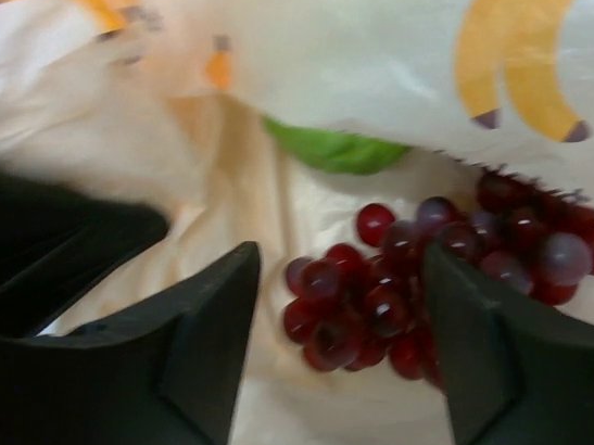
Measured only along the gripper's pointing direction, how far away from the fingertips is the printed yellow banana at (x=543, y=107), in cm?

Projected onto the approach axis, the distance from the fingertips to the printed yellow banana at (x=543, y=107) comes to 0.6 cm.

